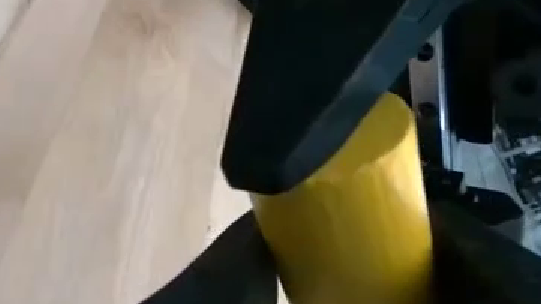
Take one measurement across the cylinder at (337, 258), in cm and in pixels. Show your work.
Physical span ≈ 2.8 cm
Opposite edges: (277, 268), (430, 245)
Span in the image = √((430 - 277)² + (268 - 245)²) = 155 px
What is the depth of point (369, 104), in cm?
8.3
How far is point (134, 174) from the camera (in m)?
0.35
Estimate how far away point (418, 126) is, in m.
0.15
